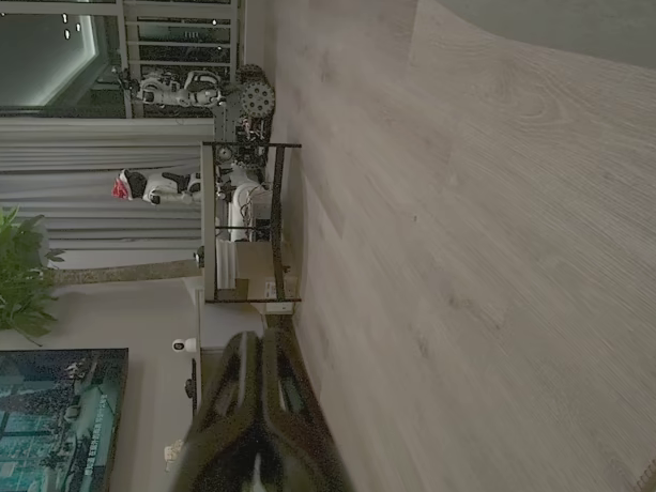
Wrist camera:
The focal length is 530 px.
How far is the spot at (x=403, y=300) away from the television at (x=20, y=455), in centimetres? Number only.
182
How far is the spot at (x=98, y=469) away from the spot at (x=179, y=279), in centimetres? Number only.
124
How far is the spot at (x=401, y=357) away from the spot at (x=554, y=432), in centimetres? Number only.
57
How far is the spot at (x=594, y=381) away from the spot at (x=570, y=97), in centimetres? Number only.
36
